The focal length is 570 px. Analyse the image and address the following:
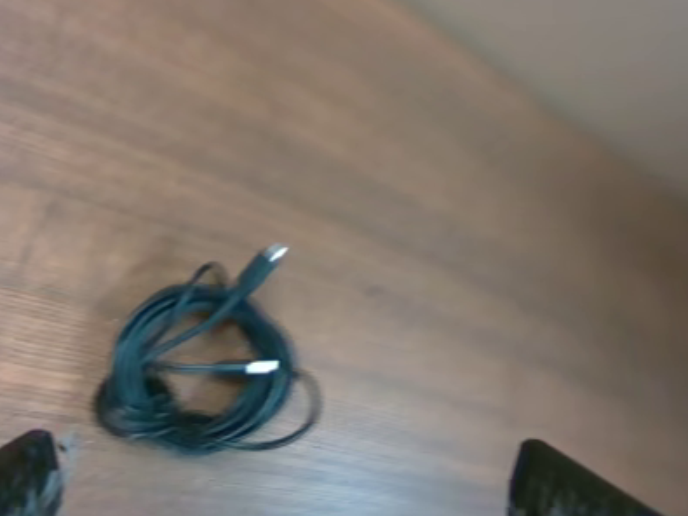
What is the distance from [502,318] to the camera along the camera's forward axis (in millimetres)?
484

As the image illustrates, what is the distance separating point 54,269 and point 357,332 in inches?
7.68

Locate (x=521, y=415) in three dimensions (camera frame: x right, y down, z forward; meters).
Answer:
(0.142, 0.128, 0.468)

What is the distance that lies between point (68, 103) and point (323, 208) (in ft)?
0.568

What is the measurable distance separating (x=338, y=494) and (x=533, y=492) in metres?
0.275

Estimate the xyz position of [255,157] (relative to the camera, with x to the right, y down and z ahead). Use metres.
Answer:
(-0.059, -0.065, 0.367)

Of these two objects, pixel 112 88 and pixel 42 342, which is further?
pixel 112 88

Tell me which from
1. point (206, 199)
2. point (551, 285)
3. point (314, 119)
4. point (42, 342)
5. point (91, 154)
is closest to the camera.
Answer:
point (42, 342)

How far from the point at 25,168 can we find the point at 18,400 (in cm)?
11.5

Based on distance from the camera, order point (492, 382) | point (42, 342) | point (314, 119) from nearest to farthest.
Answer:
point (42, 342)
point (314, 119)
point (492, 382)

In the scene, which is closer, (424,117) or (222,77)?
(222,77)

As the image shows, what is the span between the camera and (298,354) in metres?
0.349

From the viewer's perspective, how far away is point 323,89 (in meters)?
0.422

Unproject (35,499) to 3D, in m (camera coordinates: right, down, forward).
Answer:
(-0.048, 0.037, 0.082)

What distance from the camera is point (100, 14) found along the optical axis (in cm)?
32.2

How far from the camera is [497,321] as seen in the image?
47.8 centimetres

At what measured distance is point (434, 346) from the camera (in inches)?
16.74

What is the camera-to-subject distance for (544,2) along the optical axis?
1.672 ft

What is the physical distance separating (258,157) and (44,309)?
0.166 metres

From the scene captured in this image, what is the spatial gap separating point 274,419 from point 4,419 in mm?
143

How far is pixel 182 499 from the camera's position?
282 mm

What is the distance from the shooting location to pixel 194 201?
0.330m
